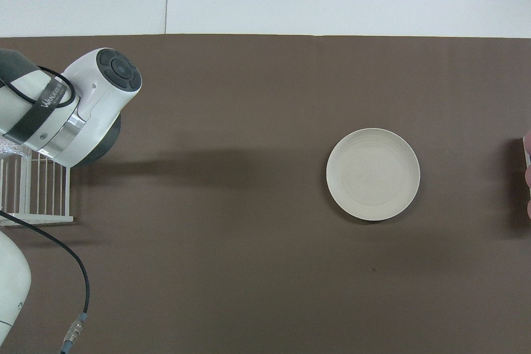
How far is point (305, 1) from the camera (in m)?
0.92
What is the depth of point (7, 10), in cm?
91.9
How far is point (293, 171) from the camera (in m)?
0.86
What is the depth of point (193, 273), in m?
0.84
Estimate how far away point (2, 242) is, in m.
0.38
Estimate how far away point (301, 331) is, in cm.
81.6
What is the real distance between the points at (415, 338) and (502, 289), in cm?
24.2
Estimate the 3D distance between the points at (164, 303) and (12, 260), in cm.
47.9
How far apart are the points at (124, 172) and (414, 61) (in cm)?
78.0
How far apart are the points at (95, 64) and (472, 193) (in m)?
0.81
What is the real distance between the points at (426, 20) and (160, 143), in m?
0.76
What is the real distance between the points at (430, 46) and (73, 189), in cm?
96.3
